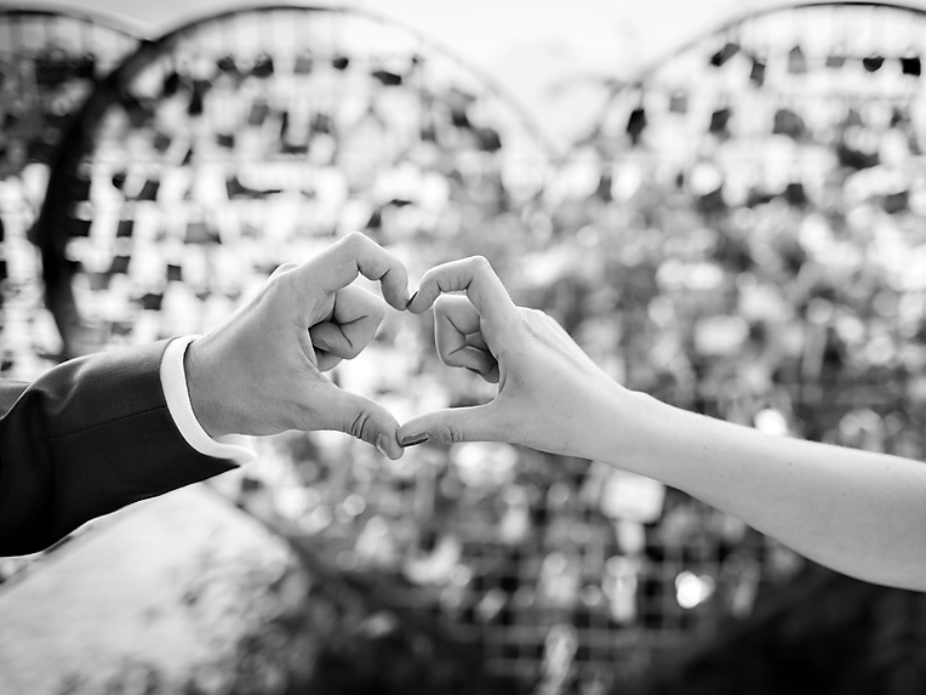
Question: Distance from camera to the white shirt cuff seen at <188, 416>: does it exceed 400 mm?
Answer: Yes

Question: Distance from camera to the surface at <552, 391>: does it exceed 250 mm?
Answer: Yes

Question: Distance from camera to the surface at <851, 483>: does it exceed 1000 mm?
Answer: No

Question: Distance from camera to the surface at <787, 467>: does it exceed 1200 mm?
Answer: No

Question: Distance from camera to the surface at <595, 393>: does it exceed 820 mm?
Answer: No

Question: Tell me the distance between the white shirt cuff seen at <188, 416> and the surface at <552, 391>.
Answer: 8.5 in

